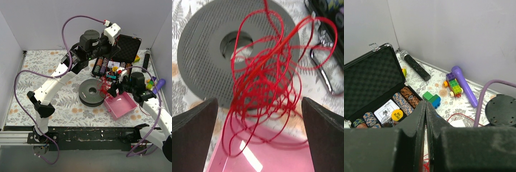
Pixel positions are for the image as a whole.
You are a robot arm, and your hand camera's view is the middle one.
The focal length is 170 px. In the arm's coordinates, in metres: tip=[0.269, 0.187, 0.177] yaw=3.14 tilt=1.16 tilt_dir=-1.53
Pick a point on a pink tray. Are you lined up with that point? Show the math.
Pink tray: pixel (265, 164)
Spot straight below the gripper: (269, 114)
Error right in the picture ≈ -0.008 m
Error up in the picture ≈ -0.080 m
Picture right, in the arm's axes = (cos(yaw), sin(yaw)) = (cos(3.14), sin(3.14)) = (-1.000, 0.002)
Picture up, in the arm's axes = (-sin(yaw), cos(yaw)) = (-0.002, -1.000)
Move = error right × picture right + error up × picture up = -0.008 × (-1.000, 0.002) + (-0.080) × (-0.002, -1.000) = (0.008, 0.080) m
Target = tip + move = (0.269, 0.187) + (0.008, 0.080) = (0.277, 0.267) m
Distance to move = √(0.008² + 0.080²) = 0.080 m
Lined up (within 0.02 m)? 0.080 ≥ 0.02, so no
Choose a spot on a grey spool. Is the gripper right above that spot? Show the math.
Grey spool: pixel (204, 47)
Spot straight below the gripper: (269, 114)
Error right in the picture ≈ -0.099 m
Error up in the picture ≈ 0.104 m
Picture right, in the arm's axes = (cos(yaw), sin(yaw)) = (cos(3.14), sin(3.14)) = (-1.000, 0.002)
Picture up, in the arm's axes = (-sin(yaw), cos(yaw)) = (-0.002, -1.000)
Move = error right × picture right + error up × picture up = -0.099 × (-1.000, 0.002) + 0.104 × (-0.002, -1.000) = (0.099, -0.104) m
Target = tip + move = (0.269, 0.187) + (0.099, -0.104) = (0.368, 0.083) m
Distance to move = √(0.099² + (-0.104)²) = 0.144 m
Lined up (within 0.02 m)? 0.144 ≥ 0.02, so no
